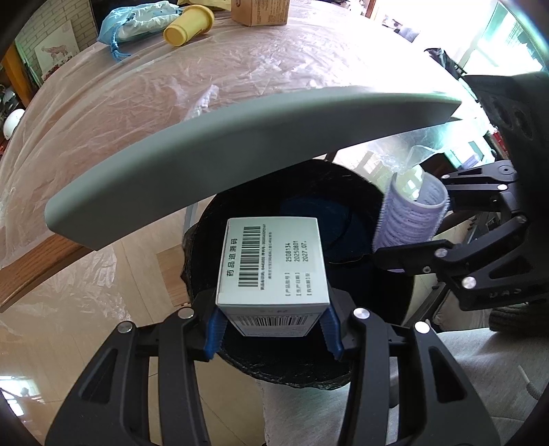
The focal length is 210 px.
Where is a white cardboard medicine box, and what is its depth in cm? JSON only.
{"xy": [272, 264], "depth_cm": 8.5}
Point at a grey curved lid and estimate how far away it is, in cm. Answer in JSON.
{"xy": [213, 164], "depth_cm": 7.4}
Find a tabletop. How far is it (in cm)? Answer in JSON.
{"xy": [165, 91], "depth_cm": 9.3}
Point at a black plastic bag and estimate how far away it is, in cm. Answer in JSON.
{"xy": [205, 247], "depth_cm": 18.9}
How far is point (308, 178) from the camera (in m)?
0.243
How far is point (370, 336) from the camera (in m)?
0.061
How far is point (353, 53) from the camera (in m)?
0.133
